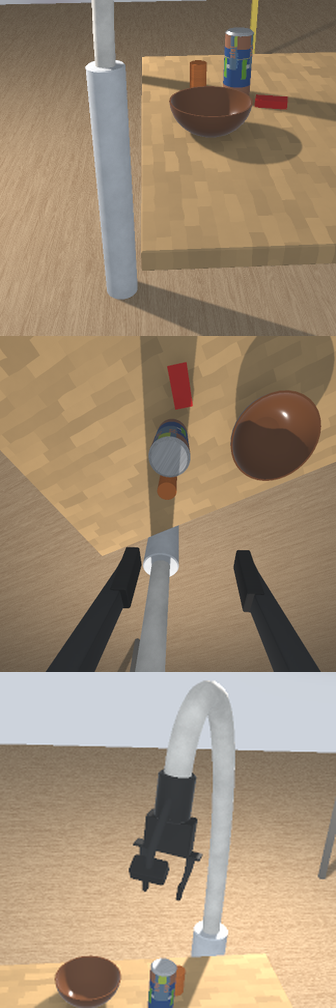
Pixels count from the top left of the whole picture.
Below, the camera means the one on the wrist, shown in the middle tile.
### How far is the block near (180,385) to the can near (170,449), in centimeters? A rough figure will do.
14 centimeters

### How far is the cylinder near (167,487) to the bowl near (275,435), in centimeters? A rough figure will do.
22 centimeters

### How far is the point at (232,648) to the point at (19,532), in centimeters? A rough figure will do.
215 centimeters

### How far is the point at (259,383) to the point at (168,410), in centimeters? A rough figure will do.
15 centimeters

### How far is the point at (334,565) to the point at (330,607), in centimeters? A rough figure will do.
55 centimeters

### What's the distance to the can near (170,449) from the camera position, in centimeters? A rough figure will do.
25 centimeters

